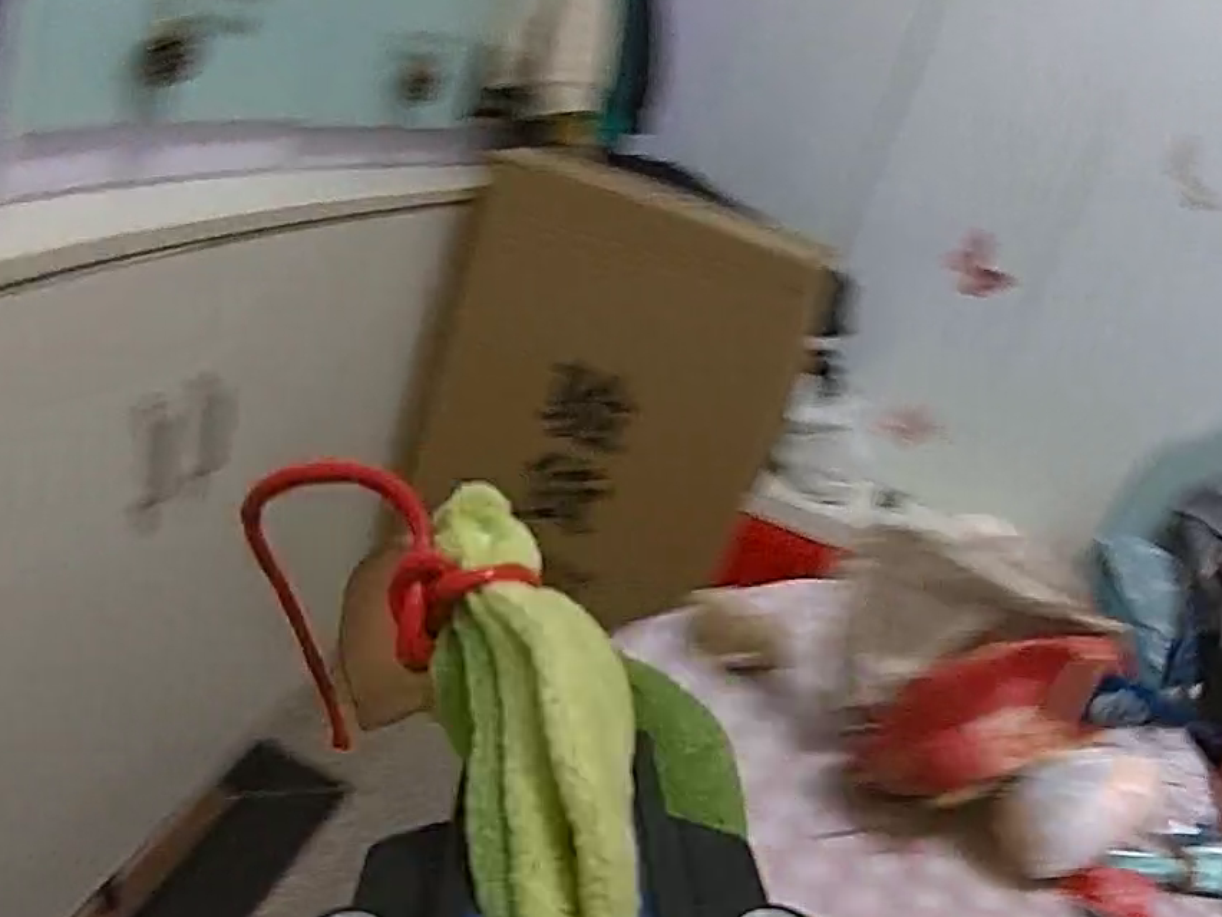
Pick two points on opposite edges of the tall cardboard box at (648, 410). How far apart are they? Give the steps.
True size ≈ 44.8 cm
Opposite edges: (437, 330), (767, 455)
Size in the image = sqrt((767 - 437)^2 + (455 - 330)^2) = 353 px
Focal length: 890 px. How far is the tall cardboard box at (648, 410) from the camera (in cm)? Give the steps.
Depth = focal length * true size / size in the image = 890 * 44.8 / 353 = 113.0 cm
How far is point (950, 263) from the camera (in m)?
1.52
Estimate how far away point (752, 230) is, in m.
1.04
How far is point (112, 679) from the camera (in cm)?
74.4
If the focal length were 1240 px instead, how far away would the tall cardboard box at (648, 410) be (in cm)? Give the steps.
Depth = focal length * true size / size in the image = 1240 * 44.8 / 353 = 157.4 cm
